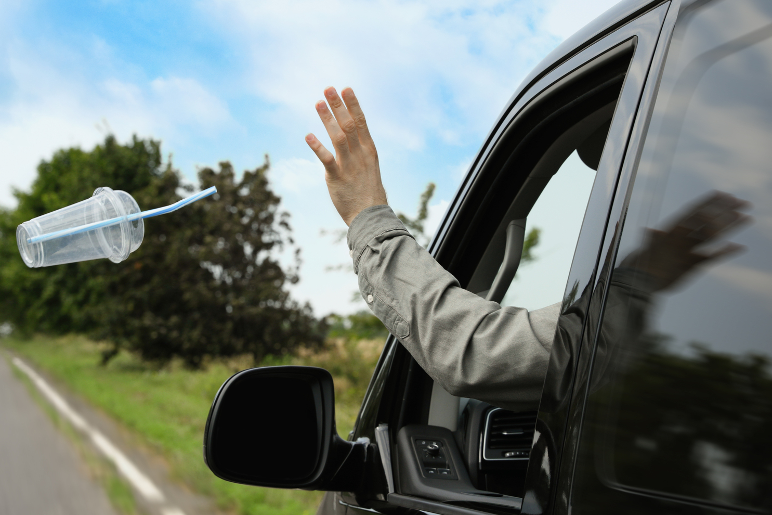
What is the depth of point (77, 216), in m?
1.629
